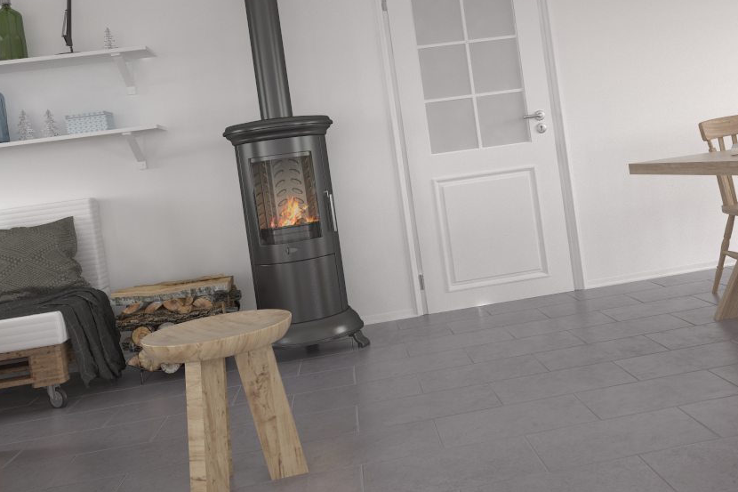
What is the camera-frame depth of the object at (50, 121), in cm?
413.8
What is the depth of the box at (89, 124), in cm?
416.7
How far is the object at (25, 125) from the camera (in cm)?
415.0
